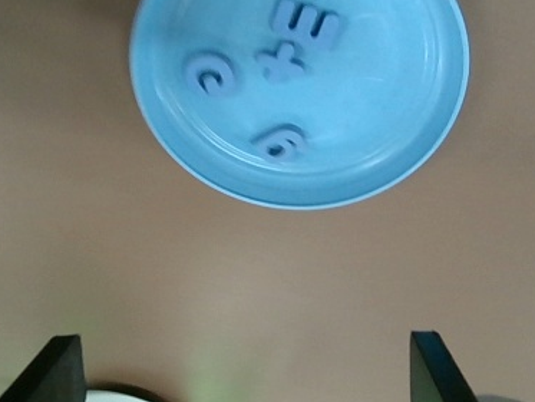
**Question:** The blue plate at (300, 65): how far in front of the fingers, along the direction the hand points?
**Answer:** ~7.2 in

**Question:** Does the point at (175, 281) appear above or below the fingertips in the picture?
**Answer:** above

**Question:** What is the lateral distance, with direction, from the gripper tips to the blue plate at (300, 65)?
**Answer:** 0.9 in to the right

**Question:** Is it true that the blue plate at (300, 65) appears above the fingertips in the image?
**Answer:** yes

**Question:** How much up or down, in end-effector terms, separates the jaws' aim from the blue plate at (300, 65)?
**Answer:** 3.3 in up

